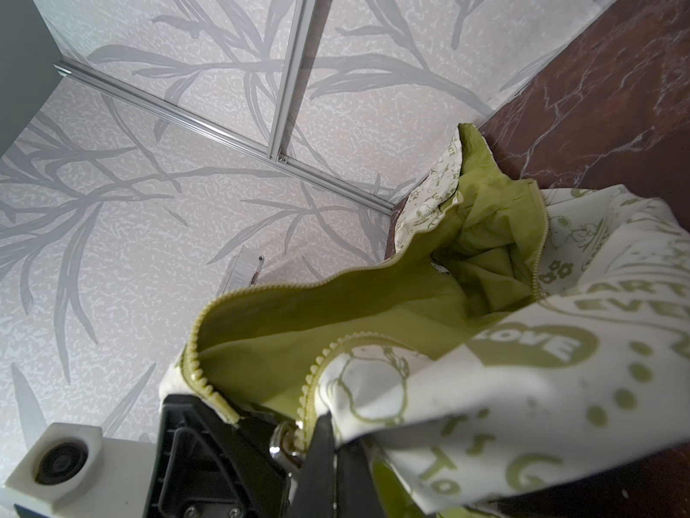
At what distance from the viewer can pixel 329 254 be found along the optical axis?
0.849m

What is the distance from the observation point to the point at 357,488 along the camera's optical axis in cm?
6.4

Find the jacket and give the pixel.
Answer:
[510, 381]

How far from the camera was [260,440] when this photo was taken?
0.451ft

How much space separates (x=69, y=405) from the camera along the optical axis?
0.546 meters

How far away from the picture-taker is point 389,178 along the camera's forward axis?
2.761 feet

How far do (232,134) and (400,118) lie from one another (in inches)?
18.21

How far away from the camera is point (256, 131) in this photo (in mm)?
783

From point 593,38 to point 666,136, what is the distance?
0.205 metres

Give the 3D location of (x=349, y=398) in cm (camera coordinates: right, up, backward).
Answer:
(0.1, -3.6, -8.1)

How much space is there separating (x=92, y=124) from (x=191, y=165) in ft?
0.807

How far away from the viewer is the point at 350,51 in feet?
1.834

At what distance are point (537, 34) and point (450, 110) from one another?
17.2 cm

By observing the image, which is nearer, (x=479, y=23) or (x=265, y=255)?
(x=479, y=23)

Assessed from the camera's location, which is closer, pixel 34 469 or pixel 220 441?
pixel 220 441

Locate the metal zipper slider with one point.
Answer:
(282, 441)

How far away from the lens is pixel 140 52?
2.111 feet

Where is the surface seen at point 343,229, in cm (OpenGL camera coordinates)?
(-0.8, 8.2, -88.9)

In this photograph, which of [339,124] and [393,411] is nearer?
[393,411]
